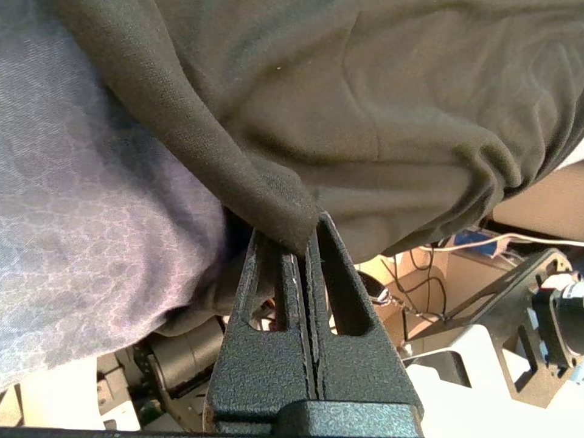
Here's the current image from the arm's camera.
Operator: At what distance from the camera does the garment @ 355,91 appear? Give it in centimetres.
Robot: 15.1 cm
Operator: Need depth of the surface at 529,361 from the camera. Give it in centimetres.
Robot: 45.5 cm
Operator: Guess how far the surface at 465,128 is from the lens. Give it in centimetres.
Robot: 20.7 cm
Operator: How much farther into the scene does the surface at 168,218 lie than the surface at 177,20? Give it in centimetres.
Robot: 3.0 cm
Operator: What's the distance from my viewpoint to the surface at 567,130? Give it in centimetres.
Robot: 30.0 cm
Operator: Give me the depth of the surface at 84,104. Give it in centimetres.
Robot: 9.7 cm
